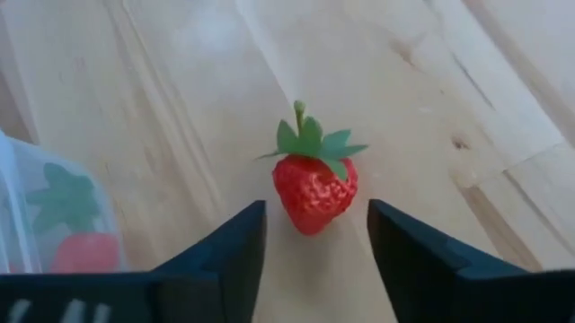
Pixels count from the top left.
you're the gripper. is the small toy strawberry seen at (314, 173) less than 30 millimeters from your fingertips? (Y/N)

Y

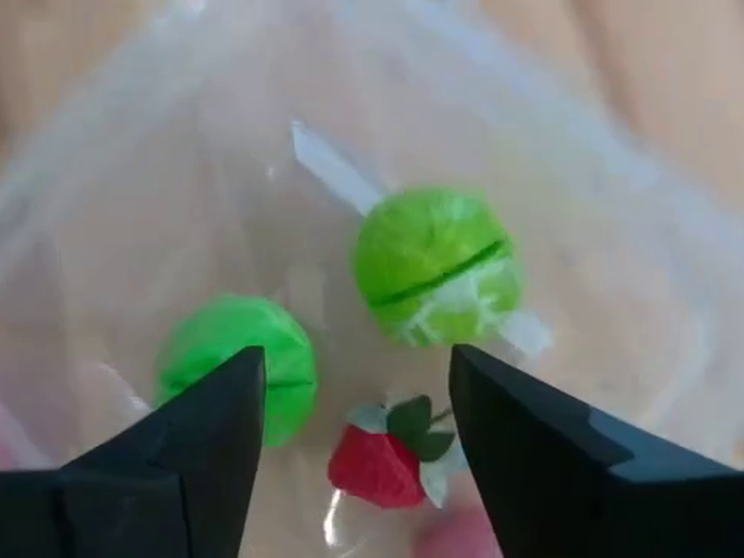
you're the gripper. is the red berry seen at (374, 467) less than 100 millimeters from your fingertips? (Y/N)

Y

